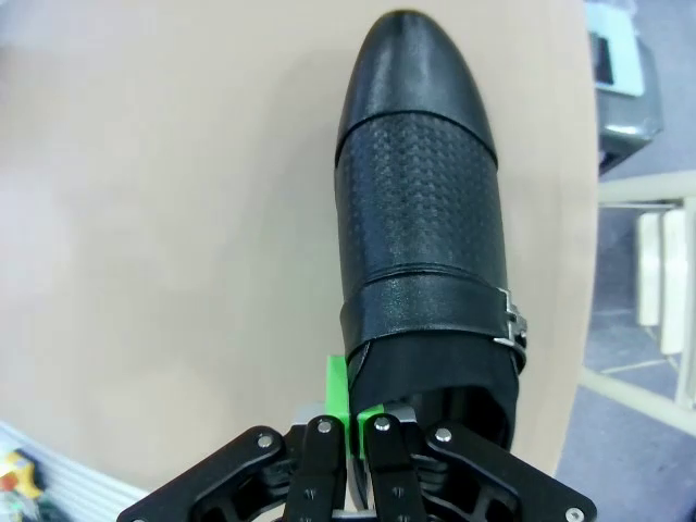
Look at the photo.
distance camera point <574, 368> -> Approx. 24.5 centimetres.
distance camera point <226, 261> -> Approx. 27.6 centimetres.
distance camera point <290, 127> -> Approx. 25.6 centimetres.
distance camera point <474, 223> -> Approx. 14.1 centimetres.
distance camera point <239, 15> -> Approx. 25.1 centimetres.
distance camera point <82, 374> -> Approx. 31.8 centimetres.
